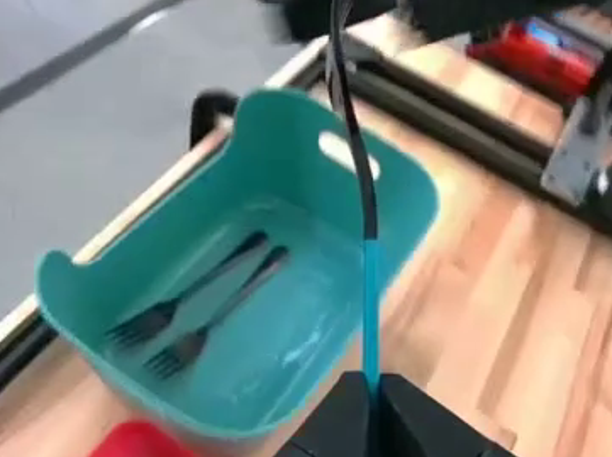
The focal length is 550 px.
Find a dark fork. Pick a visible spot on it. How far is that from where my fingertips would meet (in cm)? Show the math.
Where the fingertips would meet: pixel (374, 395), depth ≈ 11.0 cm
Dark fork: pixel (177, 356), depth ≈ 43.7 cm
Forward = object depth − fingertip depth = 43.7 − 11.0 = 32.7 cm
Right of the fingertips ≈ -12.6 cm
Down from the fingertips ≈ 2.6 cm
Distance = √(forward² + right² + down²) = √(32.7² + (-12.6)² + 2.6²) = 35.1 cm
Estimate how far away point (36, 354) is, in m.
0.42
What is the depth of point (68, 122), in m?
1.64
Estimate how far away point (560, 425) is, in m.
0.48
